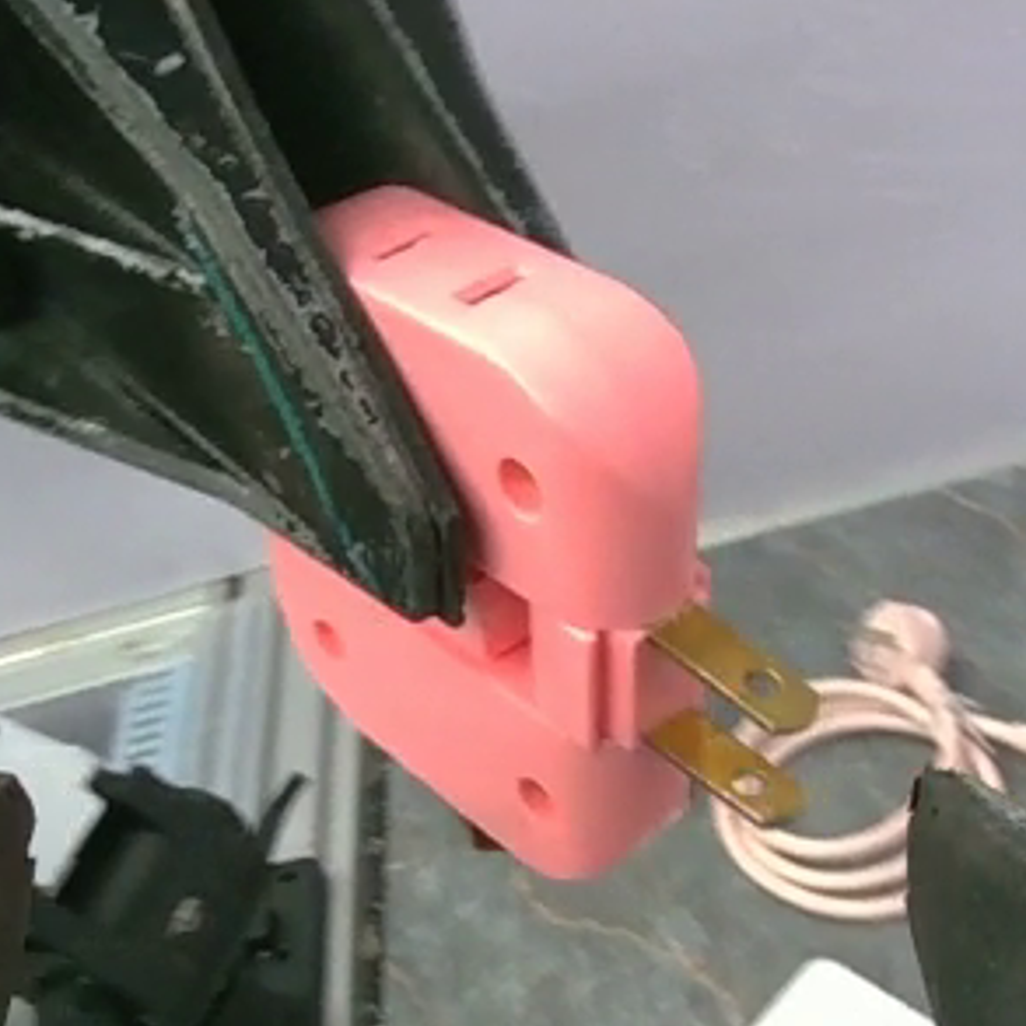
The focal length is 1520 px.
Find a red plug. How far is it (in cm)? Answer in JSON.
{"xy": [534, 705], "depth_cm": 14.7}
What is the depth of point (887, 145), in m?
0.66
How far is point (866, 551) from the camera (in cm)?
68.4
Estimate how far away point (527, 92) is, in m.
0.64
